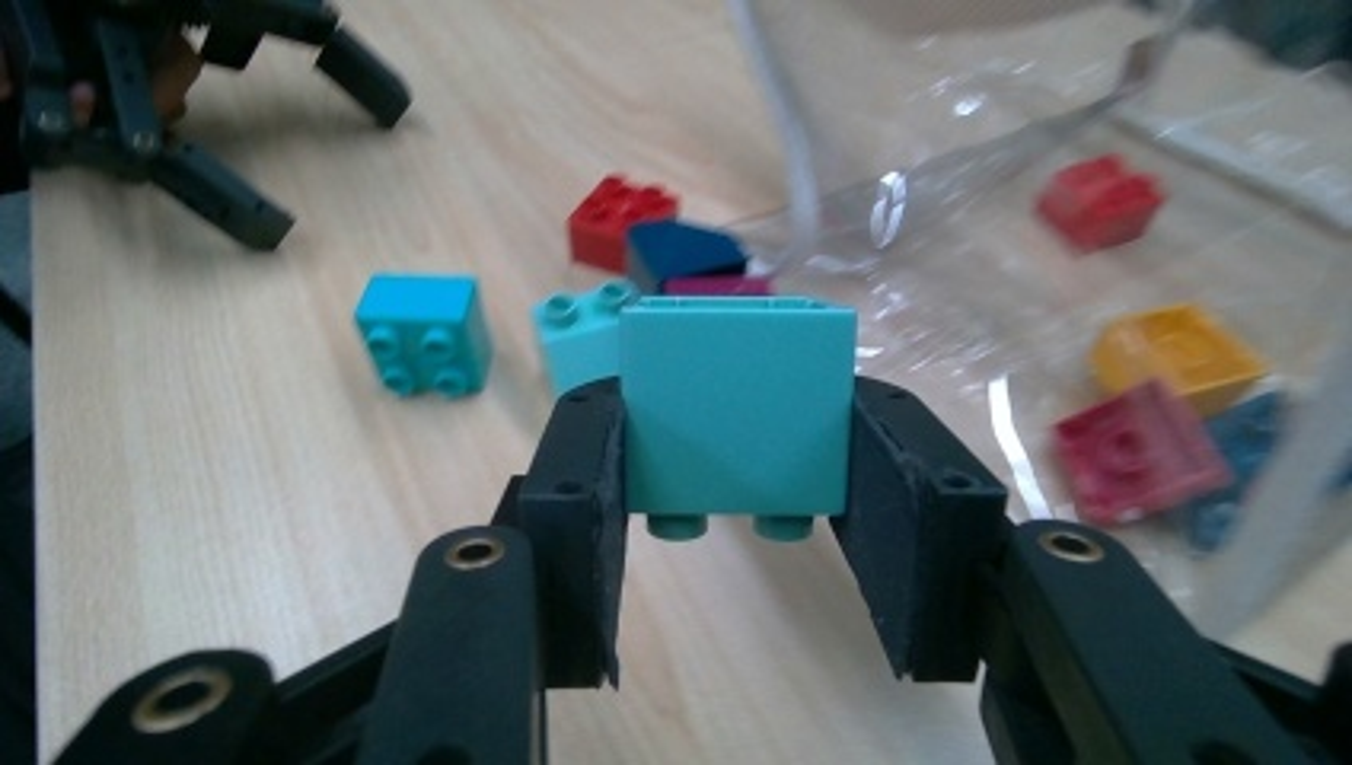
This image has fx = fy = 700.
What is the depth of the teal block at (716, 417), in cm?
9.9
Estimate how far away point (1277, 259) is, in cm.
27.4
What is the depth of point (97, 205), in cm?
27.7
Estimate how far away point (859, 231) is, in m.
0.28
